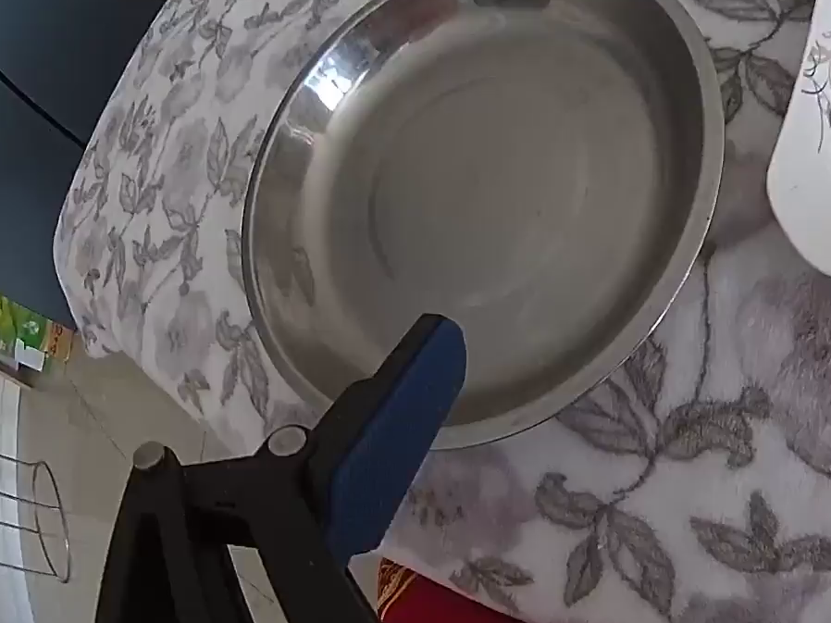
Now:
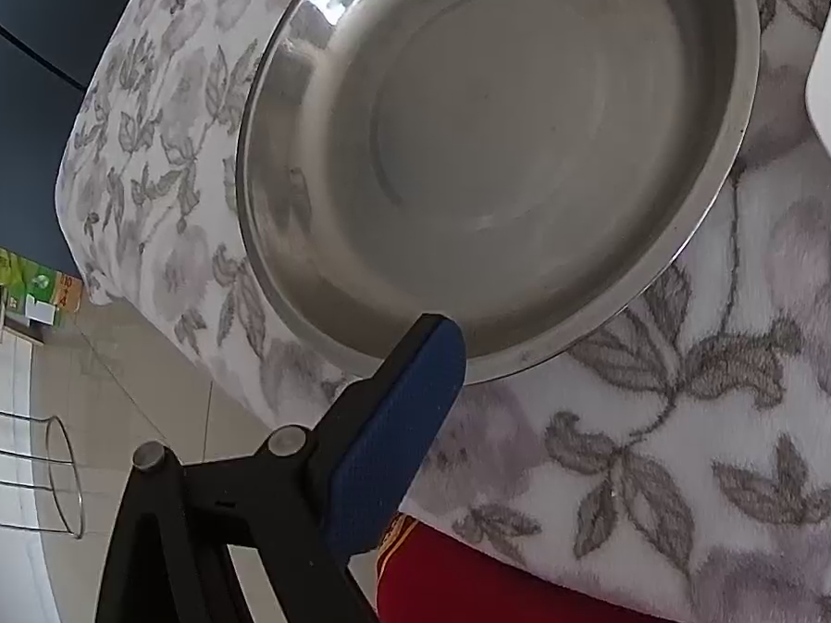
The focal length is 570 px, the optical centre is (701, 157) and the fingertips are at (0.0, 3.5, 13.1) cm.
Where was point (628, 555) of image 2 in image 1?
[615, 602]
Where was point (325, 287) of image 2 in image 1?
[326, 353]
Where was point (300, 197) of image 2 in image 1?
[303, 272]
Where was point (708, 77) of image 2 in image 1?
[678, 166]
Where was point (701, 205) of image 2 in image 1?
[675, 280]
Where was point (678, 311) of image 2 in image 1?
[655, 381]
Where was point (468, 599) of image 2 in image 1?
out of view
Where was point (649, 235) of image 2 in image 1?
[628, 311]
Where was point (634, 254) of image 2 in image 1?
[614, 328]
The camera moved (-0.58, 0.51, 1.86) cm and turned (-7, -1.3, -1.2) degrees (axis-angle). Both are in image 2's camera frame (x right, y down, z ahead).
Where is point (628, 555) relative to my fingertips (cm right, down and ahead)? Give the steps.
In image 1: (615, 602)
Lens distortion: too large to triangulate
Estimated depth ≈ 15.2 cm
Right of the camera ≈ -2.4 cm
Down from the camera ≈ 13.0 cm
From the fingertips = (right, down, depth) − fingertips = (-2.4, 13.0, 15.2) − (0.0, 3.5, 13.1) = (-2.4, 9.5, 2.1) cm
Between the fingers? no
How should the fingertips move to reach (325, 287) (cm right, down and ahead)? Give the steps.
In image 1: (326, 353)
Lens distortion: too large to triangulate
Estimated depth ≈ 18.5 cm
Right of the camera ≈ -14.9 cm
Down from the camera ≈ 5.1 cm
From the fingertips = (right, down, depth) − fingertips = (-14.9, 5.1, 18.5) − (0.0, 3.5, 13.1) = (-14.9, 1.6, 5.4) cm
Between the fingers? no
